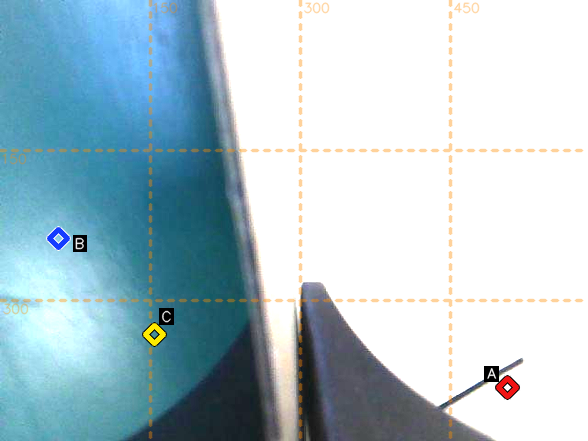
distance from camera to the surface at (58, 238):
192 millimetres.
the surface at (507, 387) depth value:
251 millimetres.
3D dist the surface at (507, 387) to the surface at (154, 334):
190 millimetres.
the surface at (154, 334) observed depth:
207 millimetres.
